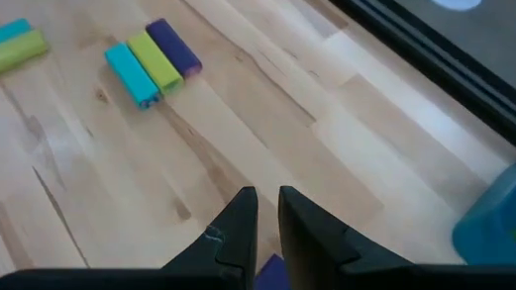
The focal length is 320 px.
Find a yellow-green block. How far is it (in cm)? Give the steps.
Location: (8, 54)
Edges: (0, 43), (11, 67)
Apparent size = √((11 - 0)² + (67 - 43)²) = 26 px
Actual size ≈ 2.7 cm
Depth = focal length · actual size / apparent size = 320 · 2.7 / 26 = 33.2 cm
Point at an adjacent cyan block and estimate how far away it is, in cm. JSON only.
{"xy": [142, 87], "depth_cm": 30.4}
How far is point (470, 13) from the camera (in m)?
1.56
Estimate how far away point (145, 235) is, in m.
0.26
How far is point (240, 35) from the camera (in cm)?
35.5
